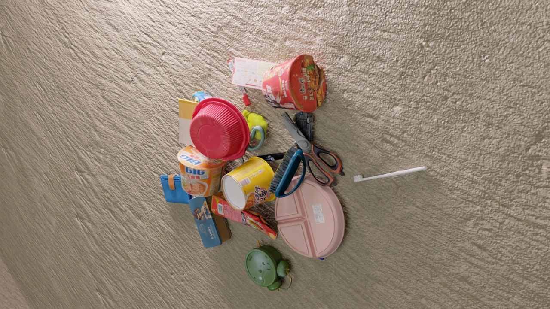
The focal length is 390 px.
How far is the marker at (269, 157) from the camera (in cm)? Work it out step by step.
Opposite edges: (257, 156), (285, 152)
Real size parallel to the image plane ~ 7.9 cm
Size in pixels = sqrt((285 - 257)**2 + (156 - 152)**2) = 28 px
Distance from the camera = focal length * real size / size in pixels = 390 * 7.9 / 28 = 110.0 cm
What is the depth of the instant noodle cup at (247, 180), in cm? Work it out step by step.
Opposite edges: (249, 158), (249, 207)
Real size parallel to the image plane ~ 13.9 cm
Size in pixels = 207 - 158 = 49 px
Distance from the camera = focal length * real size / size in pixels = 390 * 13.9 / 49 = 110.6 cm
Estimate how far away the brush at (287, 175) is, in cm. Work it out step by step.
Opposite edges: (301, 150), (277, 197)
Real size parallel to the image plane ~ 14.0 cm
Size in pixels = sqrt((301 - 277)**2 + (197 - 150)**2) = 53 px
Distance from the camera = focal length * real size / size in pixels = 390 * 14.0 / 53 = 103.0 cm
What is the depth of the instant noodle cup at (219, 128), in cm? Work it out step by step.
Opposite edges: (219, 98), (219, 159)
Real size parallel to the image plane ~ 17.1 cm
Size in pixels = 159 - 98 = 61 px
Distance from the camera = focal length * real size / size in pixels = 390 * 17.1 / 61 = 109.3 cm
